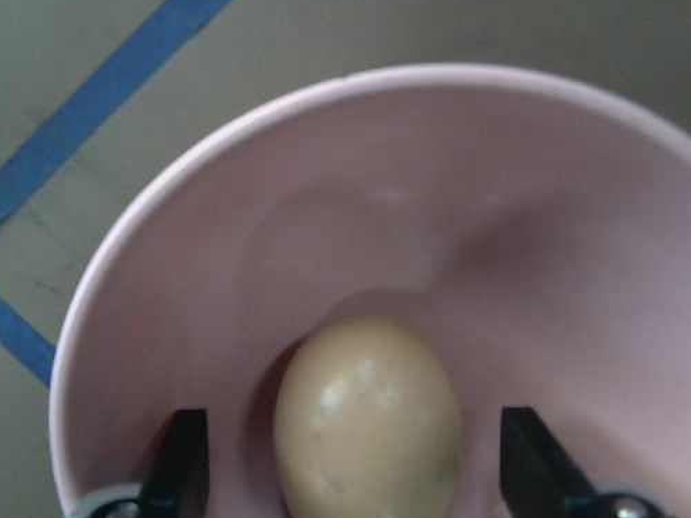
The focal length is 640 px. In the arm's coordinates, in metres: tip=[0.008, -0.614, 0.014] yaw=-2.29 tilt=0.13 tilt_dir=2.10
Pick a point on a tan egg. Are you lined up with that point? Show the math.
Tan egg: pixel (368, 427)
Going straight down, the gripper lands at: (351, 436)
Error right in the picture ~ 0.003 m
Error up in the picture ~ 0.018 m
Picture right, in the arm's axes = (cos(yaw), sin(yaw)) = (cos(-2.29), sin(-2.29)) = (-0.659, -0.752)
Picture up, in the arm's axes = (-sin(yaw), cos(yaw)) = (0.752, -0.659)
Move = error right * picture right + error up * picture up = 0.003 * (-0.659, -0.752) + 0.018 * (0.752, -0.659) = (0.012, -0.014) m
Target = tip + move = (0.008, -0.614) + (0.012, -0.014) = (0.020, -0.628) m
Distance to move = sqrt(0.012**2 + (-0.014)**2) = 0.018 m
Lined up (within 0.02 m)? 0.018 < 0.02, so yes
